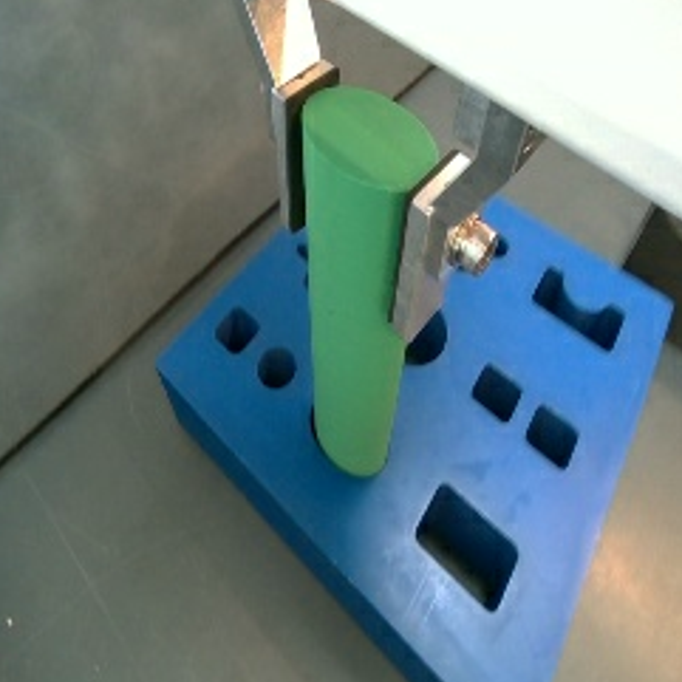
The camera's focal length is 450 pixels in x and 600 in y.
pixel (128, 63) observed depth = 31.0 cm
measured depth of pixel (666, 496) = 27.3 cm
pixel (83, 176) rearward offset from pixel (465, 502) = 7.4 cm
